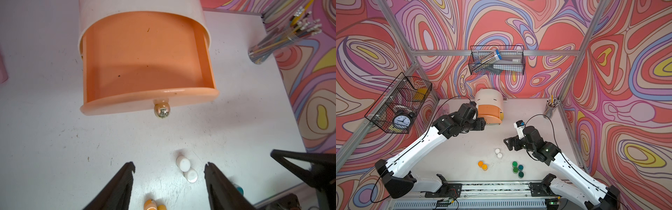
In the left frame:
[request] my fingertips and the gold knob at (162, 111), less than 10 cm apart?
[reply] yes
